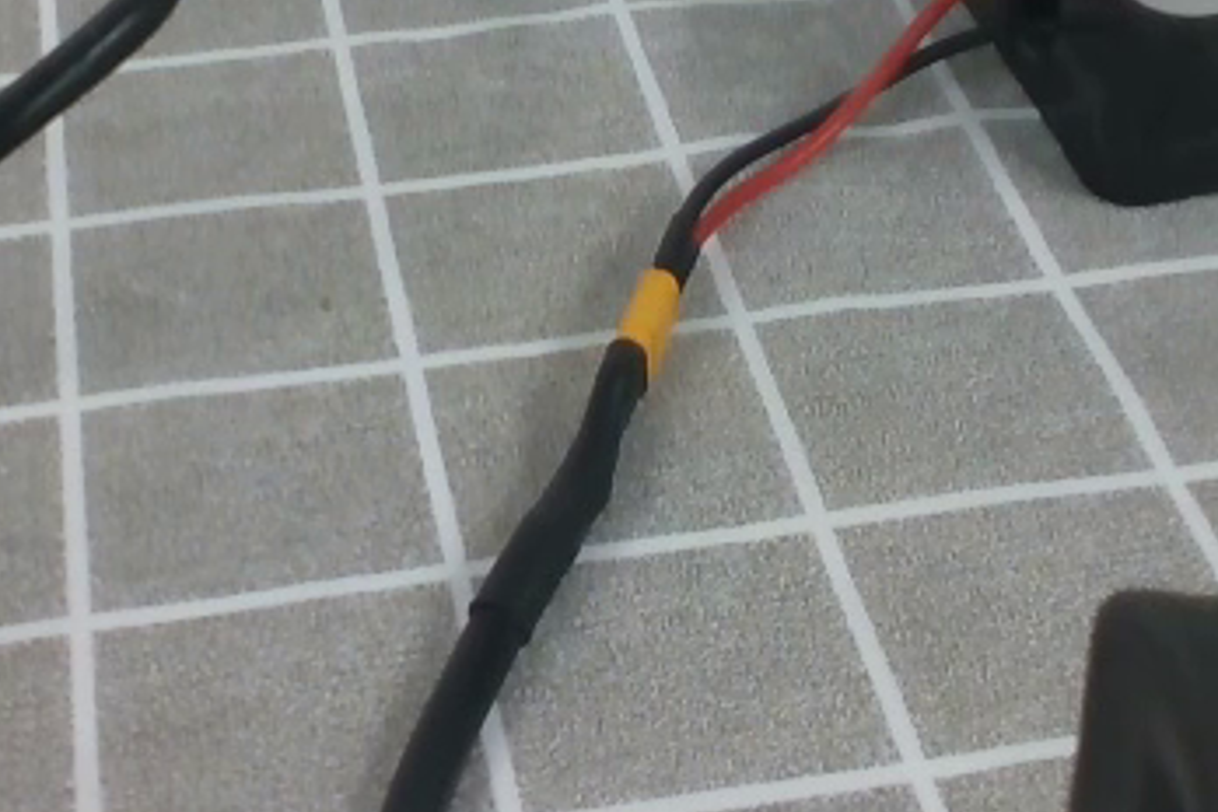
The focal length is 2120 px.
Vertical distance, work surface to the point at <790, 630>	0.000 metres
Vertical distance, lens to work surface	0.213 metres
